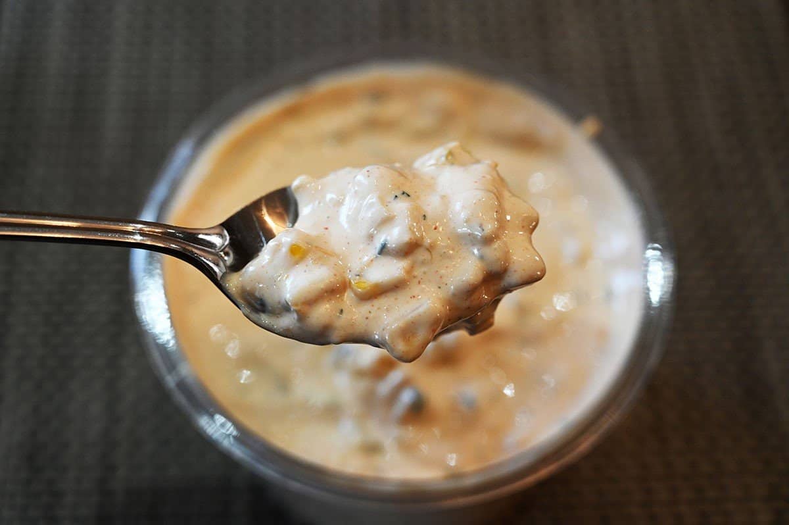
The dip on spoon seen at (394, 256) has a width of 0.031m.
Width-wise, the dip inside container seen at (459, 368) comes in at 0.095m.
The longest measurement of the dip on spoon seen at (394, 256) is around 0.049m.
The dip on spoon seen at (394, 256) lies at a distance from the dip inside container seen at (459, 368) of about 0.047m.
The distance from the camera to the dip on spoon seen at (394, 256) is 0.168m.
